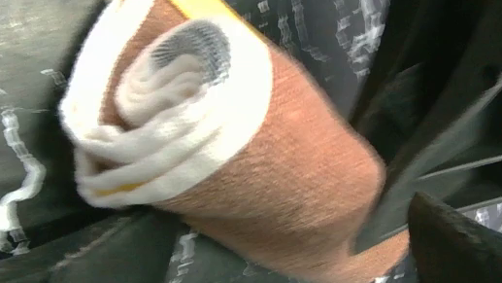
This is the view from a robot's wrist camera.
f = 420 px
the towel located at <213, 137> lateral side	left
